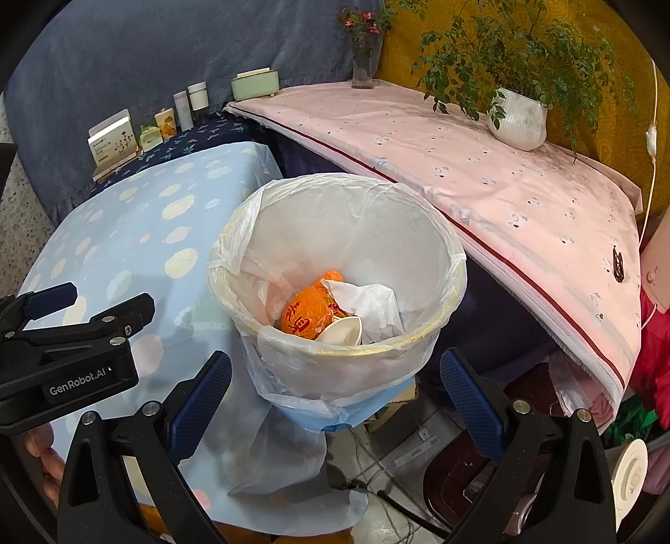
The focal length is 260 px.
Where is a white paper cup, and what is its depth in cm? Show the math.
Pixel: (341, 331)
Endpoints: (323, 331), (362, 331)
Span in the image = 362 - 323 = 39 px
Real span ≈ 4.5 cm
Distance = focal length * real span / span in the image = 260 * 4.5 / 39 = 30.0 cm
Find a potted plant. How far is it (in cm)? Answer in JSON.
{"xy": [517, 119], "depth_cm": 38.1}
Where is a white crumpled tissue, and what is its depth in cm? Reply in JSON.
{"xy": [373, 306], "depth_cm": 38.3}
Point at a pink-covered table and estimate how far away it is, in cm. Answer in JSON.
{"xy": [482, 168], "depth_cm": 33.9}
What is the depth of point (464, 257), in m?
0.23
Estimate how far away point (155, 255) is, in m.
0.27
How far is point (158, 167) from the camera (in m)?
0.49
